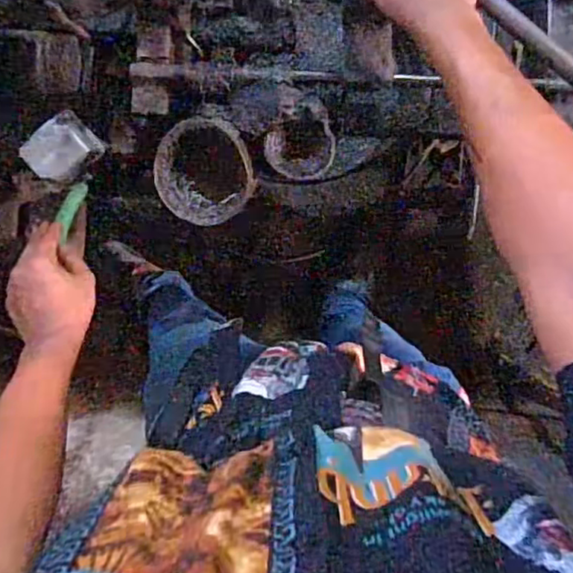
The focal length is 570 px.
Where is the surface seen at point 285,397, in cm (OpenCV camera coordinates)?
(0.2, 8.4, 50.2)

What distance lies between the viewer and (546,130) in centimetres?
33.6

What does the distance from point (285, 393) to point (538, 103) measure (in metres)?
0.307

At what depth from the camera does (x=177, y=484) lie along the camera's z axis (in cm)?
37.8

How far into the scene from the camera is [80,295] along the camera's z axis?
0.608 m

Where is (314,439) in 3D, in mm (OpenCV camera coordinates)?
(20, 89, 379)

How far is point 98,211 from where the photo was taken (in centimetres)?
134.4

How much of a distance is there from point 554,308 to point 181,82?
0.494 m

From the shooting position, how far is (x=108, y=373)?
139.7cm

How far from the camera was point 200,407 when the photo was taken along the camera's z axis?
60.8 cm

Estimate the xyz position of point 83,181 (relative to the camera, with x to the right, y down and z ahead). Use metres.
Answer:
(-0.250, -0.138, 0.725)

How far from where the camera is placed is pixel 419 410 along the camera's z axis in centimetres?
54.6

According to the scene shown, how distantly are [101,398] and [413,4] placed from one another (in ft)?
3.945

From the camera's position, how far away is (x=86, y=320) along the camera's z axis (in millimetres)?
604

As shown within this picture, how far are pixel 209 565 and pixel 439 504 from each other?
11.7 centimetres

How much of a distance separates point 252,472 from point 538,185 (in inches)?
9.59

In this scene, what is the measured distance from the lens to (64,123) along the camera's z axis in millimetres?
698
